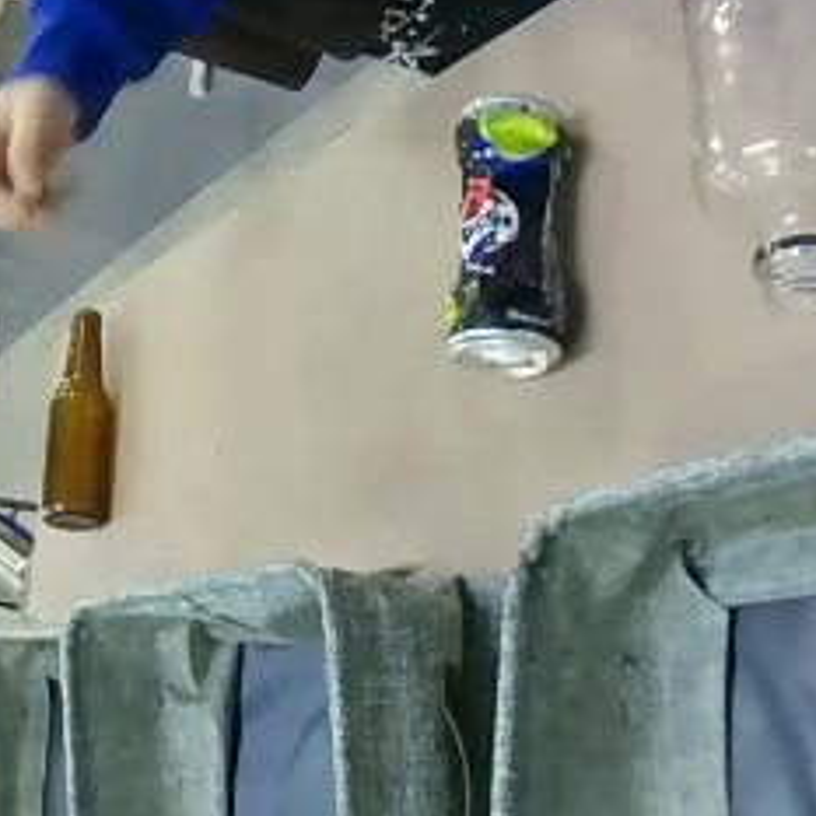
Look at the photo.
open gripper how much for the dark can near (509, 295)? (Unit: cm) 5 cm.
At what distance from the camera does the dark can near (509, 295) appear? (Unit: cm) 56 cm.
